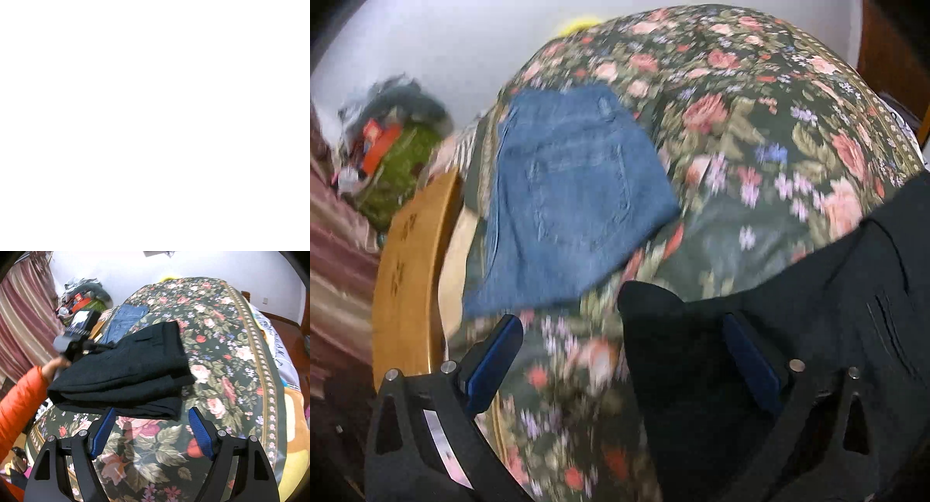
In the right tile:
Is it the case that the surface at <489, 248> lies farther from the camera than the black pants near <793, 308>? Yes
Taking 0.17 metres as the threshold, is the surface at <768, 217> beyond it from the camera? No
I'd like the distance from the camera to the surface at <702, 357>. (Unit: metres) Around 0.100 metres.
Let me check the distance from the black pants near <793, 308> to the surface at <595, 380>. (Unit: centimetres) Close to 12.3 centimetres.
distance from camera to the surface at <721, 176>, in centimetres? Roughly 13.5 centimetres.
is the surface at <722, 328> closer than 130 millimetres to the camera Yes
